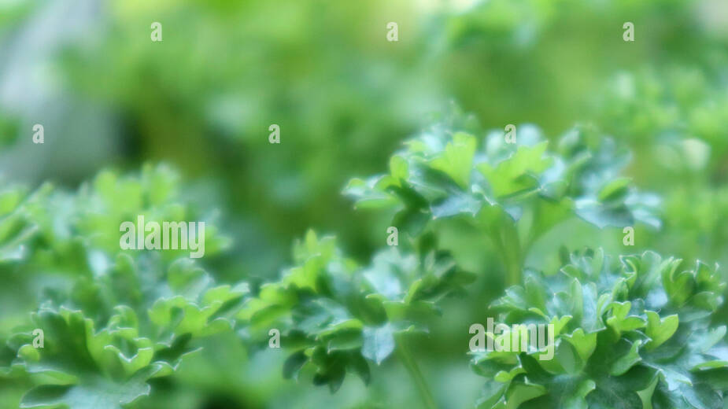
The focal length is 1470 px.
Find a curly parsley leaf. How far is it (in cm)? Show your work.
Position in the image: (507, 181)
Opposite edges: (350, 181), (657, 200)
Apparent span = sqrt((657 - 350)^2 + (200 - 181)^2) = 308 px
Physical span ≈ 4.4 cm
Distance from the camera = focal length * physical span / apparent span = 1470 * 4.4 / 308 = 21.0 cm
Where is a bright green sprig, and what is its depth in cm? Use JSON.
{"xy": [616, 342], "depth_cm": 20.0}
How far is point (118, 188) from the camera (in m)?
0.233
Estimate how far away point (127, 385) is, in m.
0.206
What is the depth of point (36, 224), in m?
0.220
